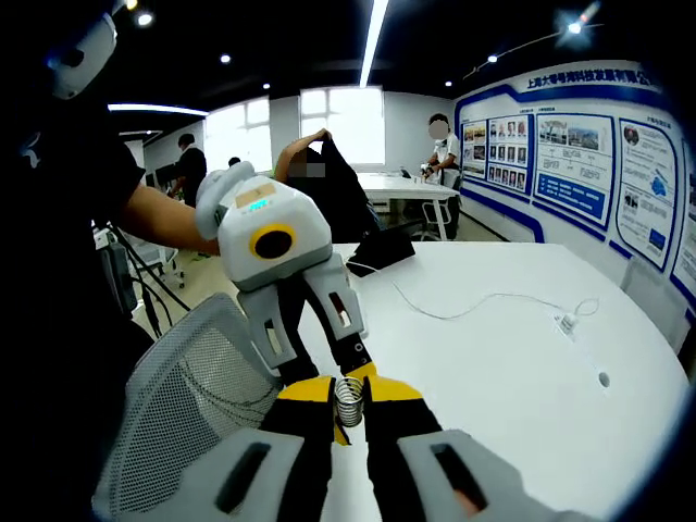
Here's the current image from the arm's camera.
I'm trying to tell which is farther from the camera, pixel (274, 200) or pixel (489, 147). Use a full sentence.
Checking pixel (274, 200) against pixel (489, 147), the farther from the camera turns out to be pixel (489, 147).
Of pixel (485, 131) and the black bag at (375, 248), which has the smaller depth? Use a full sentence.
Depth-wise, of pixel (485, 131) and the black bag at (375, 248), the nearer is the black bag at (375, 248).
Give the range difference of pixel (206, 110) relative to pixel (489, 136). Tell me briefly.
Relative to pixel (489, 136), pixel (206, 110) is further back by 0.81 metres.
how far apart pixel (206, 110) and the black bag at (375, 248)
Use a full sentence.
The distance of pixel (206, 110) from the black bag at (375, 248) is about 5.73 metres.
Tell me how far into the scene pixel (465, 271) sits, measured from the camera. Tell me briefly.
The camera's distance to pixel (465, 271) comes out to 0.60 metres.
